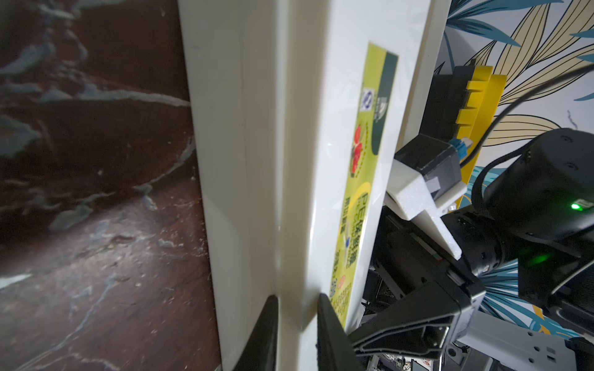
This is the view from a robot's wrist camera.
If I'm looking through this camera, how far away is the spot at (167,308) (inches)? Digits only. 5.1
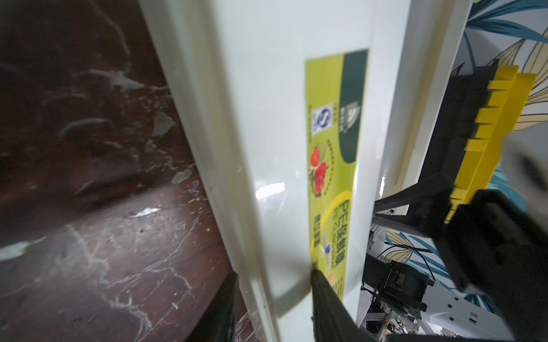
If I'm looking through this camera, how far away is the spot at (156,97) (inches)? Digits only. 4.1
